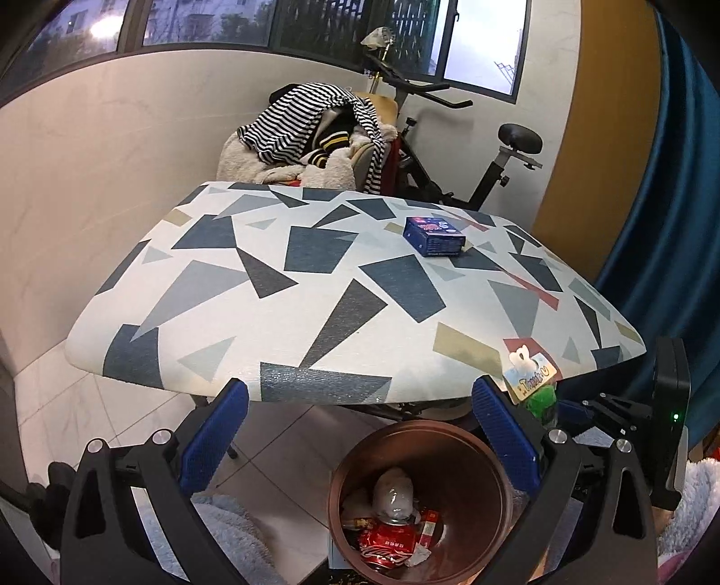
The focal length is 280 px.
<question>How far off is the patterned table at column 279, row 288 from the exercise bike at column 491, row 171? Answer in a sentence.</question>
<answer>As the crow flies, the exercise bike at column 491, row 171 to the patterned table at column 279, row 288 is 43.3 inches.</answer>
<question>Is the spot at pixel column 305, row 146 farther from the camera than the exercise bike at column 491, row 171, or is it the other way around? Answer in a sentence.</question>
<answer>Checking the spot at pixel column 305, row 146 against the exercise bike at column 491, row 171, the farther from the camera turns out to be the exercise bike at column 491, row 171.</answer>
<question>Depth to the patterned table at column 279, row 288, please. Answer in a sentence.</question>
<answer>In this image, the depth of the patterned table at column 279, row 288 is roughly 12.7 inches.</answer>
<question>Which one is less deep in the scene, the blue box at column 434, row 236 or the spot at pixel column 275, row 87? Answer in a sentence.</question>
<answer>In the depth comparison of the blue box at column 434, row 236 and the spot at pixel column 275, row 87, the closer one is the blue box at column 434, row 236.</answer>
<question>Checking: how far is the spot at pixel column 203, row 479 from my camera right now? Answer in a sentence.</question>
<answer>The spot at pixel column 203, row 479 sits 2.5 inches from the camera.</answer>
